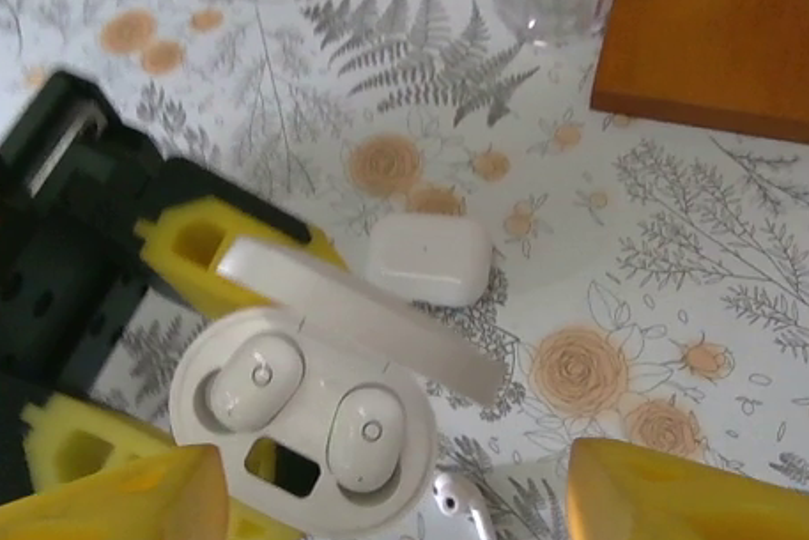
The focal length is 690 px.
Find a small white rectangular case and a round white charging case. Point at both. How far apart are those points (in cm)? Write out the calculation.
Small white rectangular case: at (429, 259), depth ≈ 32.3 cm
Round white charging case: at (300, 448), depth ≈ 14.4 cm
Difference in the image plane ≈ 4.6 cm
Depth difference = 32.3 - 14.4 = 17.9 cm
Straight-line distance = √(difference in the image plane² + depth difference²) = √(4.6² + 17.9²) = 18.5 cm
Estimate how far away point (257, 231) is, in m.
0.161
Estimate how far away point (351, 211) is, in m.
0.366
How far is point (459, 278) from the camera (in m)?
0.317
